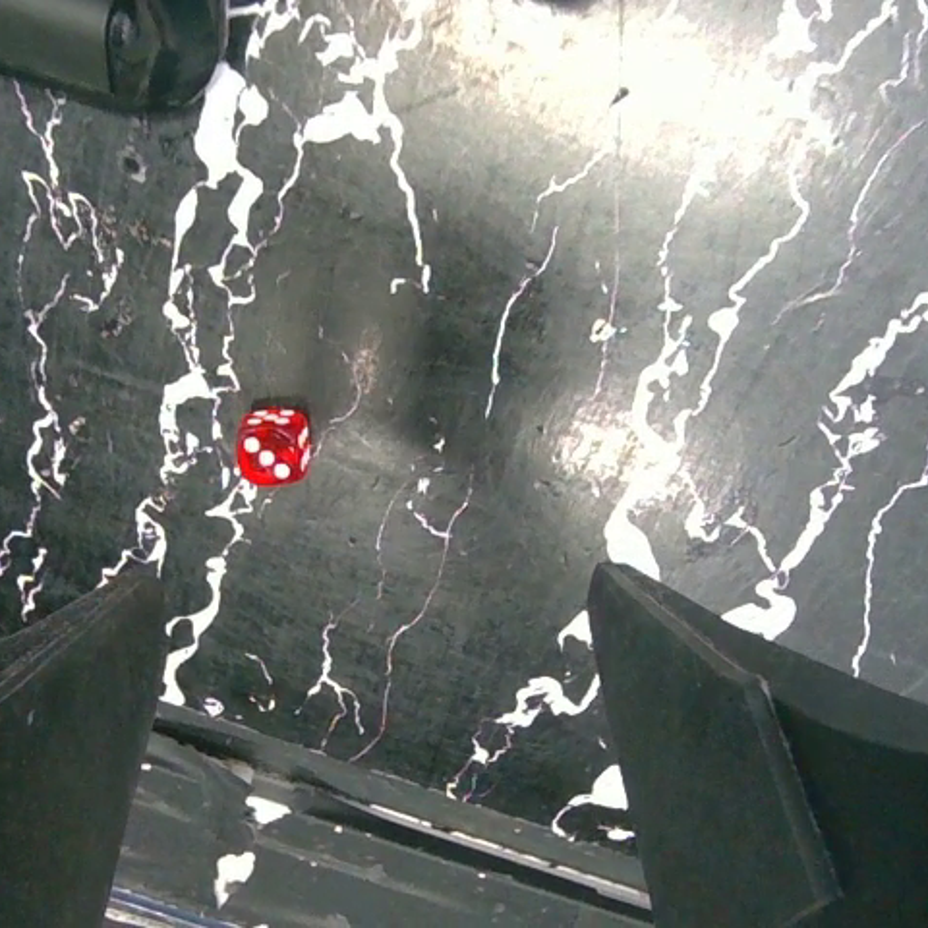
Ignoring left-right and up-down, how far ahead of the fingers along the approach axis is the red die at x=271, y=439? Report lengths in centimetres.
7.2 centimeters
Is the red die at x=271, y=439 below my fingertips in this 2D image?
no
